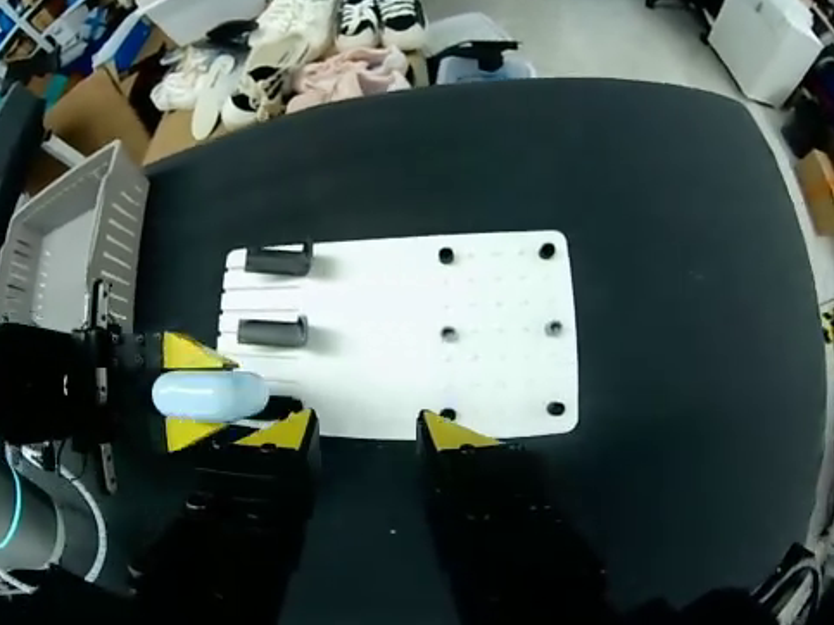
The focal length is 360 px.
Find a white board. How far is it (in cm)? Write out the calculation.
Pixel: (379, 301)
Opposite edges: (393, 240), (401, 439)
Span in the image = √((401 - 393)² + (439 - 240)²) = 199 px
Actual span ≈ 15.7 cm
Distance = focal length · actual span / span in the image = 360 · 15.7 / 199 = 28.4 cm
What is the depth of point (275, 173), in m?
0.36
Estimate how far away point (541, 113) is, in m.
0.31
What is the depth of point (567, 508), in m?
0.21
